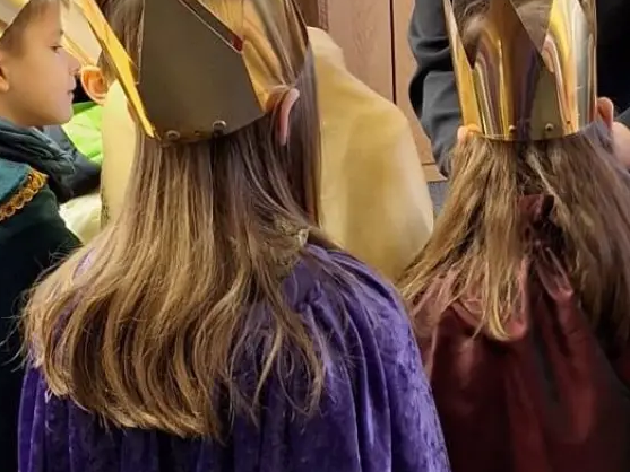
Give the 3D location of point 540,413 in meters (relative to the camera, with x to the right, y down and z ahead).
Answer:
(0.21, 0.16, 1.18)

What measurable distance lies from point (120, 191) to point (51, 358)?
0.70ft

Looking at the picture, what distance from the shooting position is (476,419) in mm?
1194

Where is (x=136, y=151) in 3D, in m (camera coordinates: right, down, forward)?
(-0.15, -0.07, 1.12)

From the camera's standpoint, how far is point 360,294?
107 cm

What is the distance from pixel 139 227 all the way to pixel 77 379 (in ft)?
0.43

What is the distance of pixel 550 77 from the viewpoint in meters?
1.15

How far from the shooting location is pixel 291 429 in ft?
3.39

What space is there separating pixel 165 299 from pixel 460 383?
30 centimetres

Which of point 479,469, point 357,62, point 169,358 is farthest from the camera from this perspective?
point 357,62

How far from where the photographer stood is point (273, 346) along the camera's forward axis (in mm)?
1020

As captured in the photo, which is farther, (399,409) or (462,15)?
(462,15)

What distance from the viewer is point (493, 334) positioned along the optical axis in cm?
117

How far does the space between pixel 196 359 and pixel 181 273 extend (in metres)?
0.07

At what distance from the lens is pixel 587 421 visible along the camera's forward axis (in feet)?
3.84

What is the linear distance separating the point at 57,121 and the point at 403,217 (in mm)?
359

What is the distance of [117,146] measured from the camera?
1.30m

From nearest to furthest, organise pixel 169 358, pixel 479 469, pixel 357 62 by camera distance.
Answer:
pixel 169 358 < pixel 479 469 < pixel 357 62

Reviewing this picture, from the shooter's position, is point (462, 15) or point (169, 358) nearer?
point (169, 358)

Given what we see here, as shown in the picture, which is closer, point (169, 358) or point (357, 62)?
point (169, 358)

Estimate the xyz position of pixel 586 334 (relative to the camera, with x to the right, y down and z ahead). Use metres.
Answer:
(0.25, 0.09, 1.17)

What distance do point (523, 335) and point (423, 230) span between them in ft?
0.78

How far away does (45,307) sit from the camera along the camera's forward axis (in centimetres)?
108
